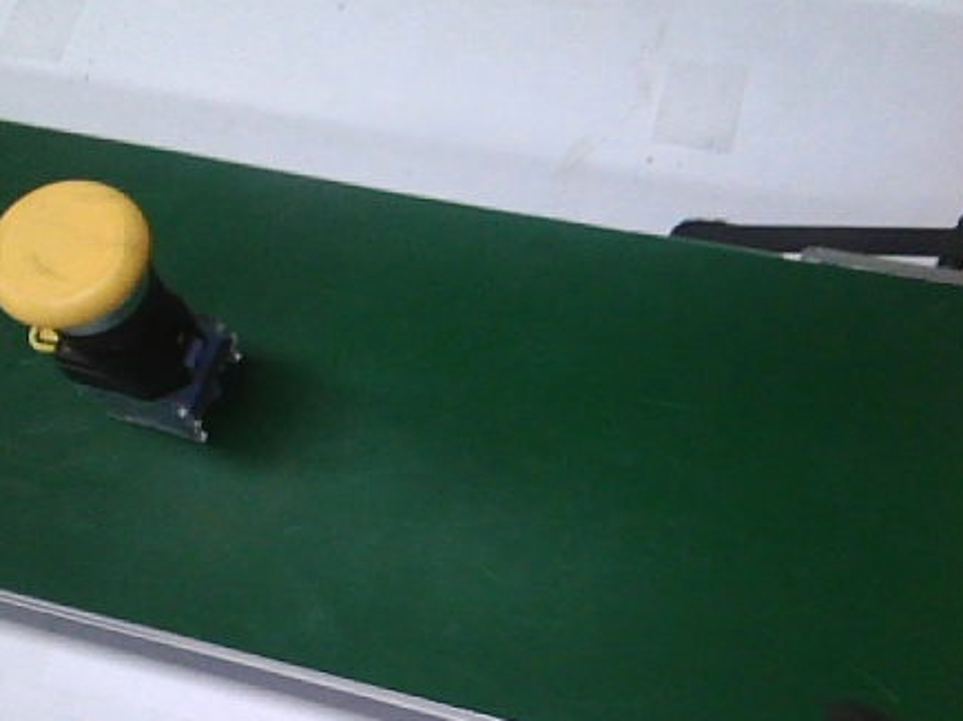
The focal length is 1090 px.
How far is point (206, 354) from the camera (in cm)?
29.1
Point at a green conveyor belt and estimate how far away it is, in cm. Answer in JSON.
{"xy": [640, 494], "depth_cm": 29.4}
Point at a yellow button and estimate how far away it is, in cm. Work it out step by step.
Location: (69, 248)
Endpoints: (67, 182), (67, 326)
Size in pixels = 326 - 182 = 144 px
Physical size ~ 3.4 cm
Distance = focal length * physical size / size in pixels = 1090 * 3.4 / 144 = 25.7 cm
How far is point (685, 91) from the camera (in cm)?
42.3
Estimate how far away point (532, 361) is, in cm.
31.1
